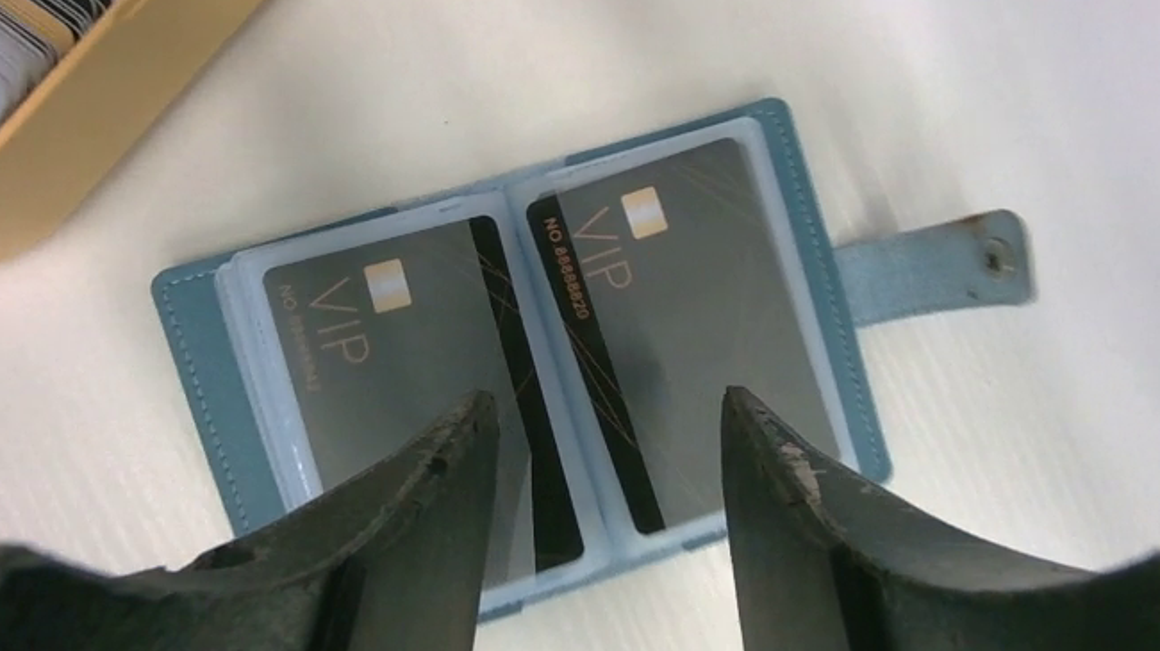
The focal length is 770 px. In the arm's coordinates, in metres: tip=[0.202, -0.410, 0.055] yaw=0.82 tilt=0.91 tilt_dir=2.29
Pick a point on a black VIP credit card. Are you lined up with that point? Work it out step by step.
Black VIP credit card: at (654, 241)
Going straight down, the gripper lands at: (589, 392)
Error right in the picture ≈ 0.016 m
Error up in the picture ≈ 0.036 m
Picture right, in the arm's axes = (cos(yaw), sin(yaw)) = (cos(0.82), sin(0.82)) = (0.682, 0.731)
Picture up, in the arm's axes = (-sin(yaw), cos(yaw)) = (-0.731, 0.682)
Move = error right × picture right + error up × picture up = 0.016 × (0.682, 0.731) + 0.036 × (-0.731, 0.682) = (-0.015, 0.036) m
New position = tip + move = (0.202, -0.410) + (-0.015, 0.036) = (0.187, -0.374) m
Length of the move = √((-0.015)² + 0.036²) = 0.039 m
Lined up (within 0.02 m)? 0.039 ≥ 0.02, so no
